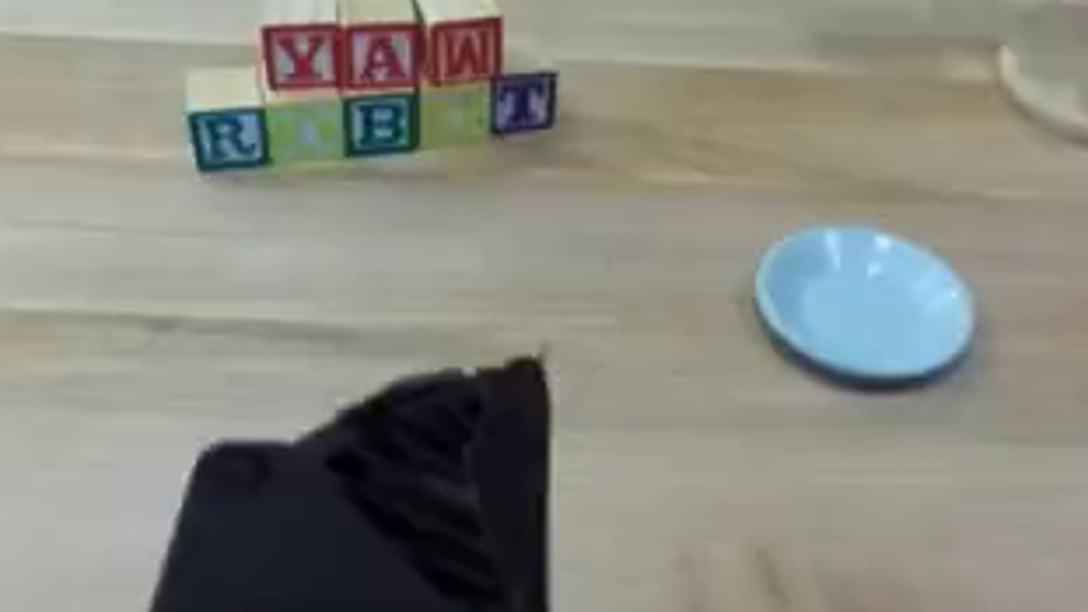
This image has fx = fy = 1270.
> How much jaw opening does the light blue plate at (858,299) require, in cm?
7.9cm
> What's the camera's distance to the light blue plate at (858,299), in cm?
47.8cm
